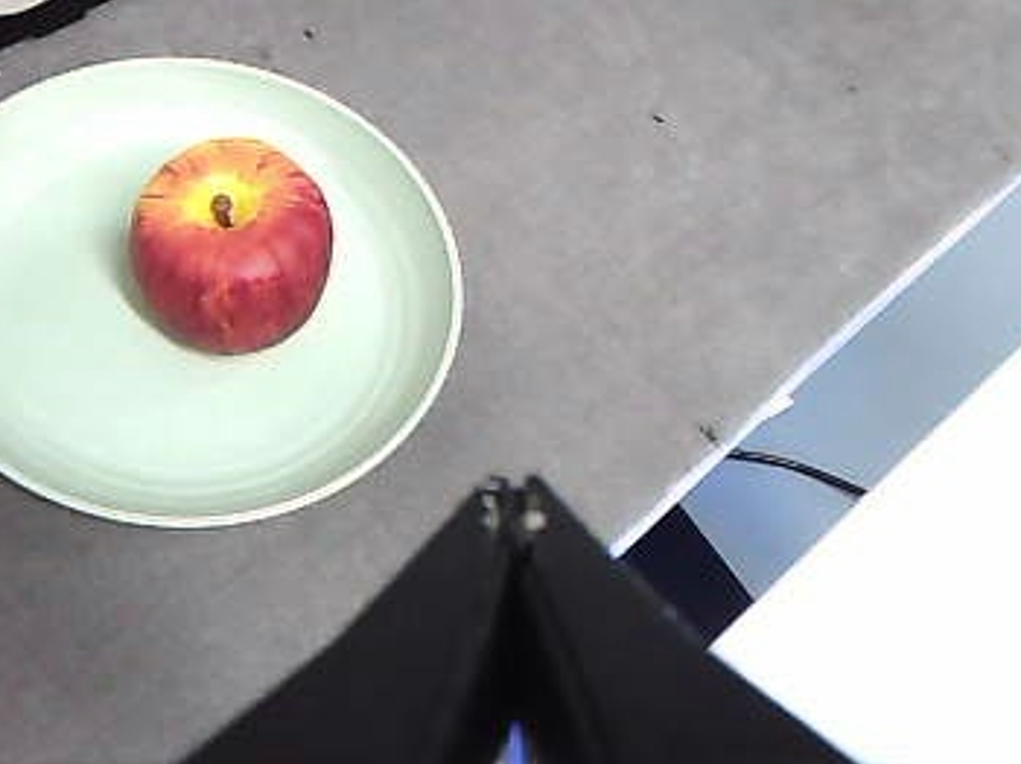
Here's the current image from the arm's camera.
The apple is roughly 7.4 cm across.
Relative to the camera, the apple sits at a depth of 45.9 cm.
